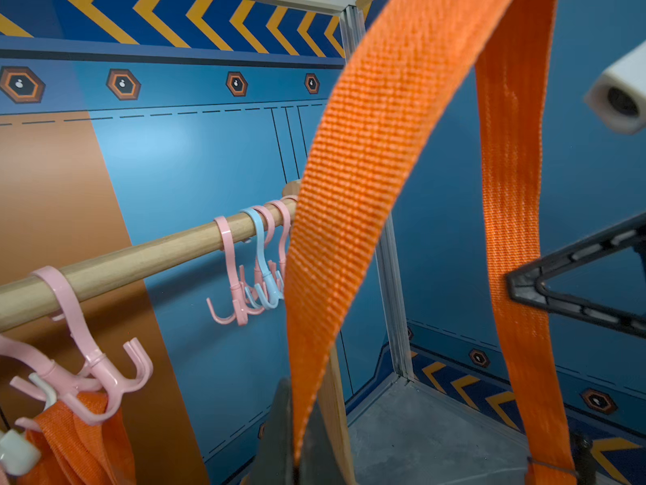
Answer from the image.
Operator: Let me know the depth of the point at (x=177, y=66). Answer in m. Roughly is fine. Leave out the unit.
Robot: 0.44
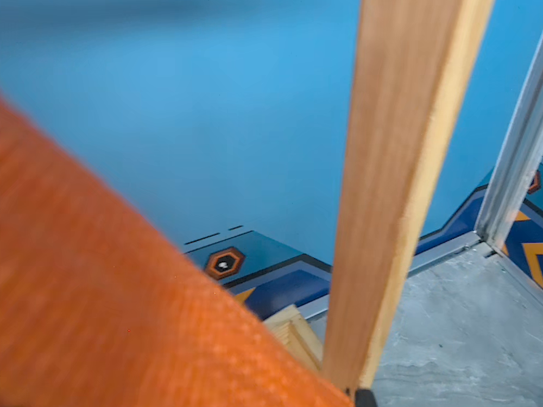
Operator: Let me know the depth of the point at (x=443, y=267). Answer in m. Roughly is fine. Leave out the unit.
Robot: 0.53
